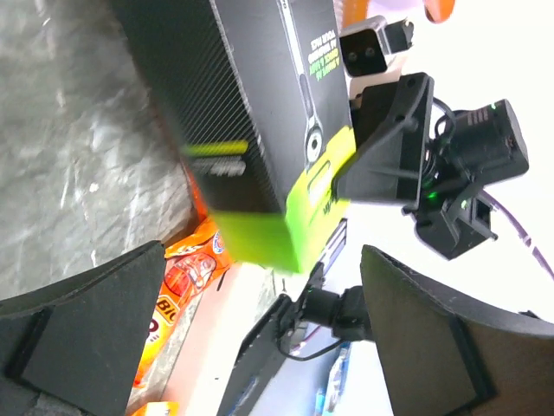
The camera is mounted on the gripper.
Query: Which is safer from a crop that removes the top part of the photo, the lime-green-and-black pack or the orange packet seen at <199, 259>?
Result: The orange packet
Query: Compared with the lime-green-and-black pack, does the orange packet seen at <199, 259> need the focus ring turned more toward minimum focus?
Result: No
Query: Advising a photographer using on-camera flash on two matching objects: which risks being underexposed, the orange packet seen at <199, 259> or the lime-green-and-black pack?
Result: The orange packet
